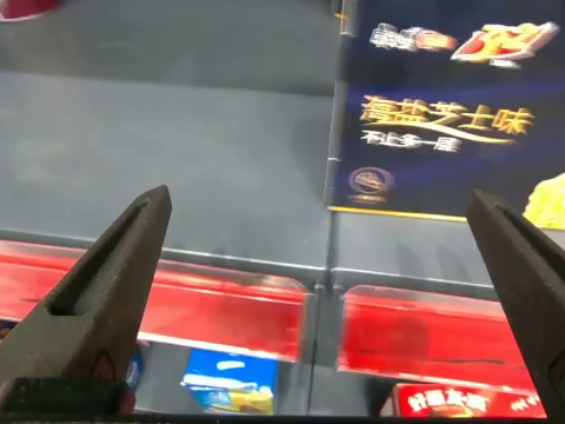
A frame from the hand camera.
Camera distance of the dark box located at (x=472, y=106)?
about 13.7 centimetres
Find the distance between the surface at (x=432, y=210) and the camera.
about 18.1 centimetres
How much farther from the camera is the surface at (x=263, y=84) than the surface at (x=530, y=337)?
about 16.5 centimetres
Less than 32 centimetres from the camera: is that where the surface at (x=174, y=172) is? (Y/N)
Y
